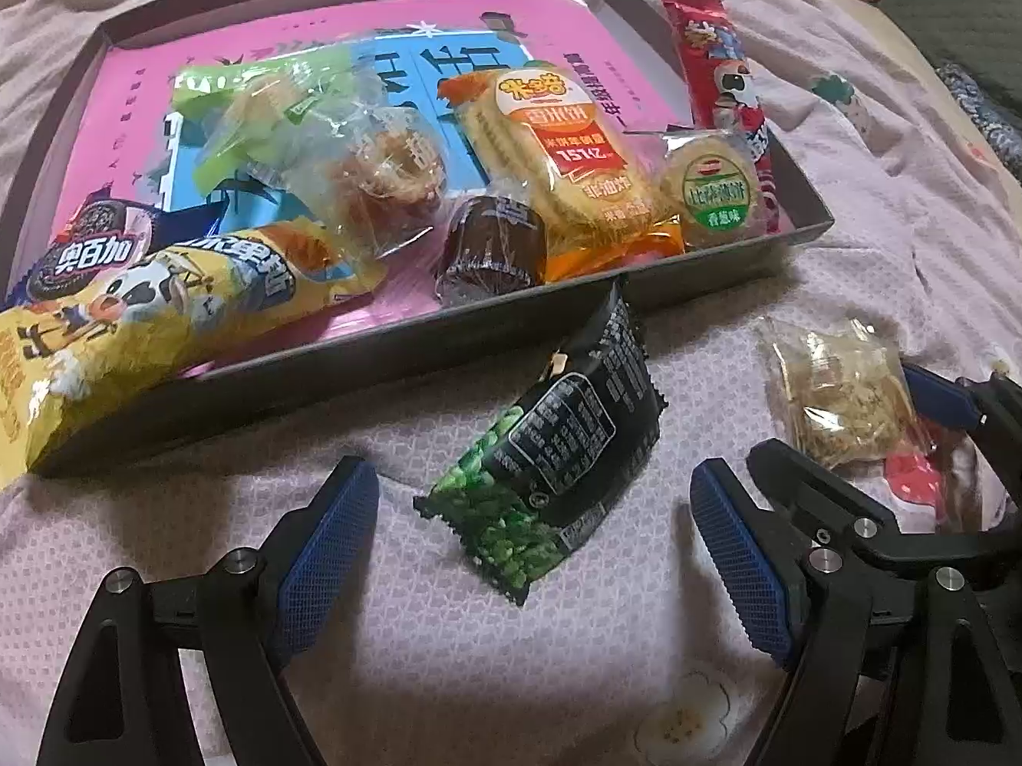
Based on the photo, the length of the dark green packet seen at column 545, row 474 is estimated at 6.2 cm.
Comparing the red packet seen at column 724, row 100 and the dark green packet seen at column 545, row 474, the smaller distance from the camera belongs to the dark green packet.
